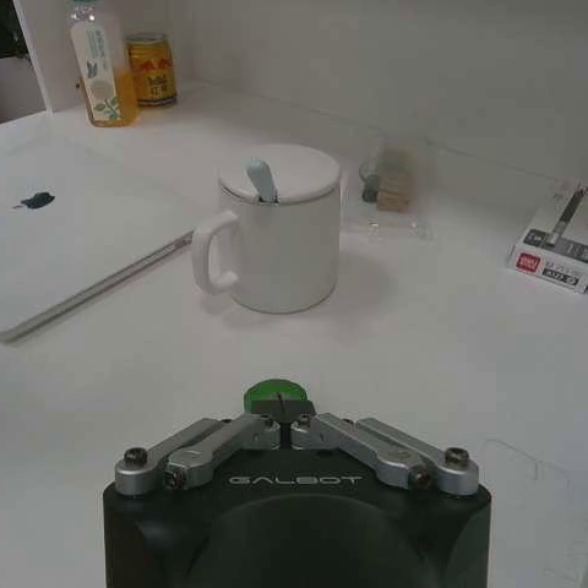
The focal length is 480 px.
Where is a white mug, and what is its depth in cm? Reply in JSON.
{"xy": [278, 221], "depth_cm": 31.1}
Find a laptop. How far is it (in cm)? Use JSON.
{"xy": [28, 232], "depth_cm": 43.9}
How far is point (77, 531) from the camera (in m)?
0.241
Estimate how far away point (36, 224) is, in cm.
44.7
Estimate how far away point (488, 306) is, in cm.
36.1
